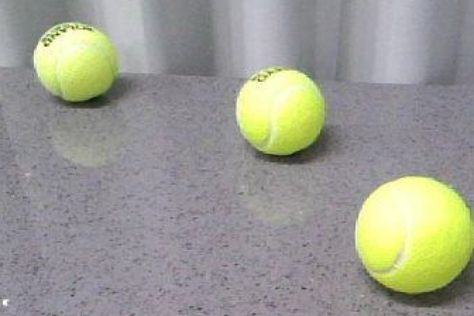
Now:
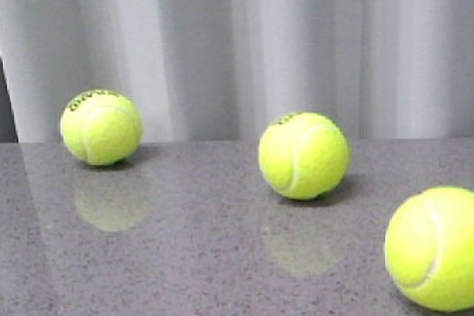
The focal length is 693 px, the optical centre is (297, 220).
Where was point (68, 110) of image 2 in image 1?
[41, 45]
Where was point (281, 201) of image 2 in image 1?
[257, 155]
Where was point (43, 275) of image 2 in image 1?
[25, 233]
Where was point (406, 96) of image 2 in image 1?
[386, 40]
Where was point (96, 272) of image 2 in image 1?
[78, 232]
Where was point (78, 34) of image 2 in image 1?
out of view
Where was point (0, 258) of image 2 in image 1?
out of view
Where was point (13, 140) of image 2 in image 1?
out of view
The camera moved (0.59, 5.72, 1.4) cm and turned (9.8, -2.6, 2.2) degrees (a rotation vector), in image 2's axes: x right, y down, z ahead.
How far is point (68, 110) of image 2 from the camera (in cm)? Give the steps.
In image 1: (41, 45)
Lens distortion: small
Without the rotation = (41, 45) rotated by (-9.8, 2.6, -2.2) degrees = (78, 178)
Parallax in y = 178 - 110 = 68 px
Pixels from centre = 178 - 220 = -42 px
Depth = (focal length * move down - pixels from centre * move ahead) / parallax = (693 * 5.72 - (-42) * 1.4) / 68 = (3963.96 - (-58.8)) / 68 = 4022.76 / 68 = 59.2 cm
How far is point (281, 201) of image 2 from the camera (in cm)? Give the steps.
In image 1: (257, 155)
Lens distortion: small
Without the rotation = (257, 155) rotated by (-9.8, 2.6, -2.2) degrees = (288, 275)
Parallax in y = 275 - 201 = 74 px
Pixels from centre = 275 - 220 = 55 px
Depth = (focal length * move down - pixels from centre * move ahead) / parallax = (693 * 5.72 - 55 * 1.4) / 74 = (3963.96 - 77) / 74 = 3886.96 / 74 = 52.5 cm
